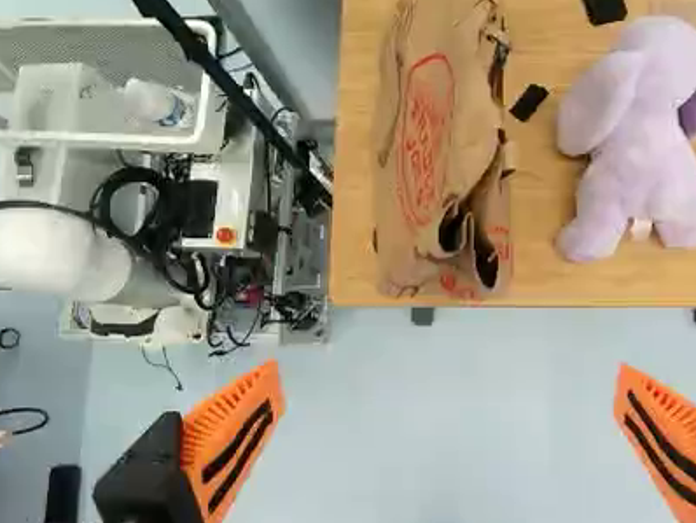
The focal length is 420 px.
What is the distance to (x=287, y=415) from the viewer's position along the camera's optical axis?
1.33 meters

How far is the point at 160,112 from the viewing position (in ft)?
2.71

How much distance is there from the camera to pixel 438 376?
1.23 metres

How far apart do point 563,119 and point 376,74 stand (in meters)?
0.31

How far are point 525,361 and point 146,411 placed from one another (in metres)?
1.19

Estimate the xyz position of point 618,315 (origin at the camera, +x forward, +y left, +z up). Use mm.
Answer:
(1115, -807, -164)

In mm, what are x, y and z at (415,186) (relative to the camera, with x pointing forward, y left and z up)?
(516, -83, 91)

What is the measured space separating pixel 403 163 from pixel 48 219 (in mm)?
476

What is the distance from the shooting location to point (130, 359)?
1505mm

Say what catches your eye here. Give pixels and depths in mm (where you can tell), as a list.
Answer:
- wooden table (546, 268): 572 mm
- lilac plush toy (642, 139): 456 mm
- brown paper bag (443, 128)

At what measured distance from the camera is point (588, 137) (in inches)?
19.88

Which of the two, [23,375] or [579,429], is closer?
[579,429]

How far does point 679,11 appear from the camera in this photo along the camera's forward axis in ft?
1.94

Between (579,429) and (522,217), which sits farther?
(579,429)

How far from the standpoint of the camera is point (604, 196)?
491 millimetres

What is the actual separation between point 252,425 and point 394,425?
1173 millimetres

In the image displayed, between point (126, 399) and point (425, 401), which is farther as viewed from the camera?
point (126, 399)

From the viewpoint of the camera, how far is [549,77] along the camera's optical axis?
0.63 m
